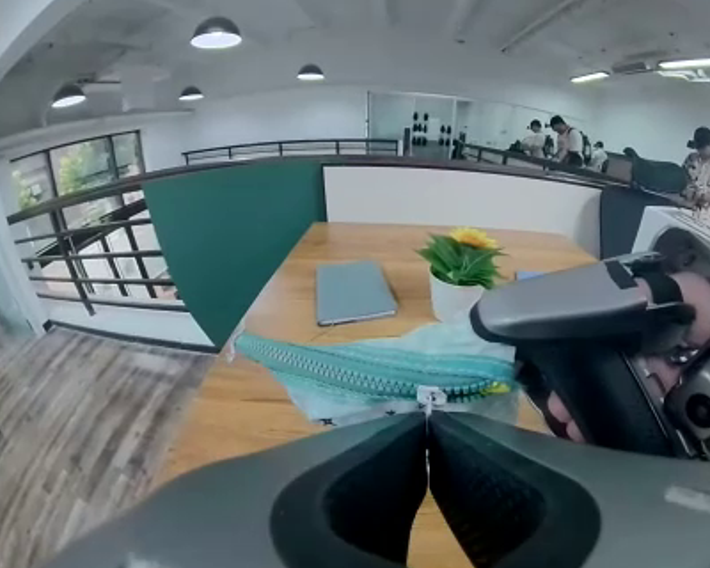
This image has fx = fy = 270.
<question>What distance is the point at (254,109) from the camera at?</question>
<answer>476.0 centimeters</answer>
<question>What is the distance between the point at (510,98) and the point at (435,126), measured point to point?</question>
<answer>158.7 centimeters</answer>
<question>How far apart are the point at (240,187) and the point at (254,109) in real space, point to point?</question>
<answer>515.2 centimeters</answer>
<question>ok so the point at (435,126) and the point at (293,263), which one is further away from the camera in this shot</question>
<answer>the point at (435,126)</answer>
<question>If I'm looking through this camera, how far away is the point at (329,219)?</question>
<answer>98.7 centimeters</answer>
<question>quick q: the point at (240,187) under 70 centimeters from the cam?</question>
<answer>no</answer>
